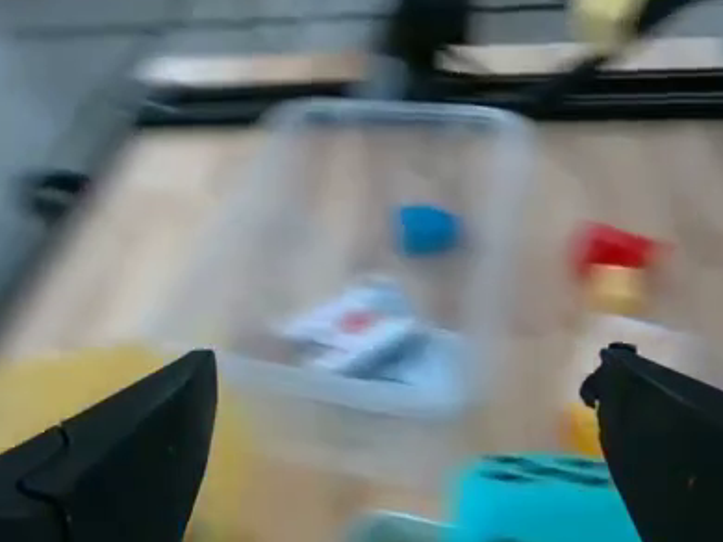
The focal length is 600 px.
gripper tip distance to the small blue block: 0.43 m.
